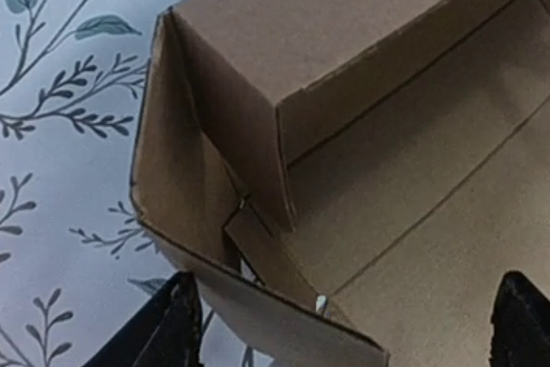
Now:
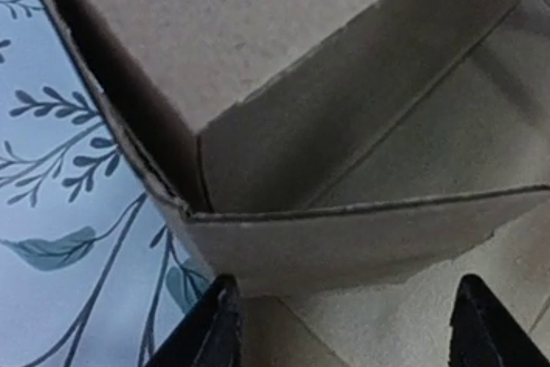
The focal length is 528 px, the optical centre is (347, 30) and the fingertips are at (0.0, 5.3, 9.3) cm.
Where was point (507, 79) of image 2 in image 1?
[539, 151]
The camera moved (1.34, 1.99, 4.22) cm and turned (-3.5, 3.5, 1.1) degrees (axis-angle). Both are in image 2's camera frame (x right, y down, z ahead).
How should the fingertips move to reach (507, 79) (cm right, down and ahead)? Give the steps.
Match in image 1: (539, 151)
Lens distortion: too large to triangulate
Estimated depth: about 20.3 cm
Right of the camera: about 6.4 cm
Down from the camera: about 2.0 cm
From the fingertips = (right, down, depth) - fingertips = (6.4, 2.0, 20.3) - (0.0, 5.3, 9.3) = (6.4, -3.3, 11.0) cm
If I closed now, would that point be between the fingertips? no
